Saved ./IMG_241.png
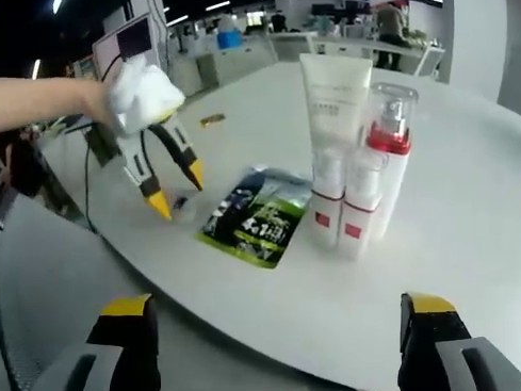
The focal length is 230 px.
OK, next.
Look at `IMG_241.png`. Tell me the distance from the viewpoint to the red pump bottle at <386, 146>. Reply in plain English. It's about 155 mm away.
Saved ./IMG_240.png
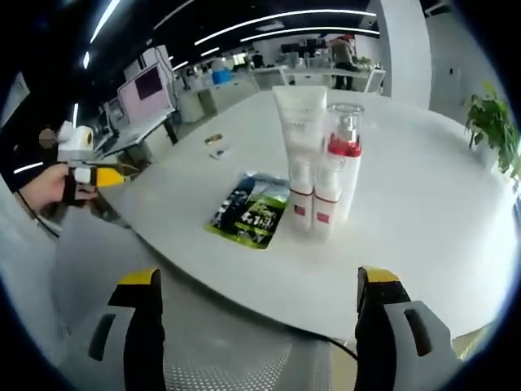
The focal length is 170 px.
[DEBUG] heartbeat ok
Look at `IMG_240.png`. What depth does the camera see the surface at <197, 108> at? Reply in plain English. Somewhere near 3319 mm.
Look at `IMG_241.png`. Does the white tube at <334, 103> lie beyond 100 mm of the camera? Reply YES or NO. YES
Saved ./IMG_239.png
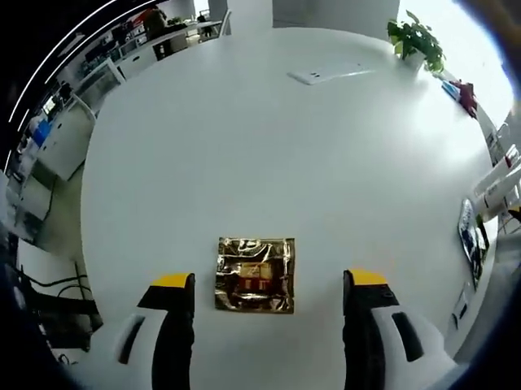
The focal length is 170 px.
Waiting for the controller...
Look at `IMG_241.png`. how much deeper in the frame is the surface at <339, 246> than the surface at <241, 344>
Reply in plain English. Around 35 mm, I think.
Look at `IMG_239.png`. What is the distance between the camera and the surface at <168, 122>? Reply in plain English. 227 mm, roughly.
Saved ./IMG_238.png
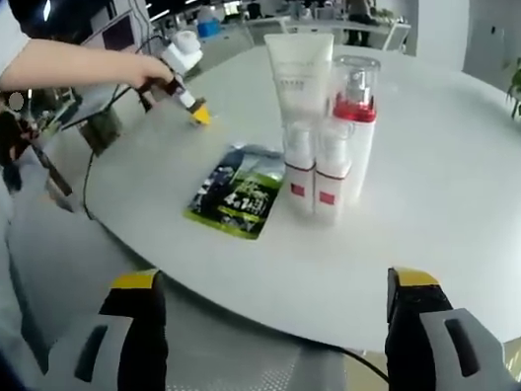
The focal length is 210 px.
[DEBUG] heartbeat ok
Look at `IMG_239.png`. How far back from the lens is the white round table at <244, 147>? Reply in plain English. Its depth is about 191 mm.
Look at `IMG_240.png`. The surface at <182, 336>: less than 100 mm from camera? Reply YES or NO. NO
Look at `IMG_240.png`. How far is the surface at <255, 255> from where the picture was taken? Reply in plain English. Estimated at 234 mm.
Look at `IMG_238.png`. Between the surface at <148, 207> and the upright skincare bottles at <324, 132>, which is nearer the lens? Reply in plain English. The upright skincare bottles at <324, 132> is in front.
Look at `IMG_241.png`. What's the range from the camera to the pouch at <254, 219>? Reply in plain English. I'd say 288 mm.
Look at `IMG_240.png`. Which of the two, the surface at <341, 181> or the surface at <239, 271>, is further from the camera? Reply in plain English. It's the surface at <239, 271>.
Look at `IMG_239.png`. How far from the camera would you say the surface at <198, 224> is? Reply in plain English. Roughly 155 mm from the viewpoint.
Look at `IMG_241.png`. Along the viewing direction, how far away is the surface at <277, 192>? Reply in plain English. Roughly 317 mm.
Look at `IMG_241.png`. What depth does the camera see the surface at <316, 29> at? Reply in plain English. Around 3637 mm.
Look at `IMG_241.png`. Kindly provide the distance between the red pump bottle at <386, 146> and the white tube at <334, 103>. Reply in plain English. approx 56 mm
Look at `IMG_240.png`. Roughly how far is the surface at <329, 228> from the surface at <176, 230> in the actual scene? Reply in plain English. It's about 266 mm.
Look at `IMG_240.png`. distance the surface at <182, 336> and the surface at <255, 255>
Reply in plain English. approx 165 mm
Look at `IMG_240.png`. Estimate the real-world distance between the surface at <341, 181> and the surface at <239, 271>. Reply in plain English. Best guess: 172 mm.
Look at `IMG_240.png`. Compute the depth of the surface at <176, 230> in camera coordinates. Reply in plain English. It's about 300 mm away.
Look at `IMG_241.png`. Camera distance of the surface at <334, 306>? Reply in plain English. About 189 mm from the camera.
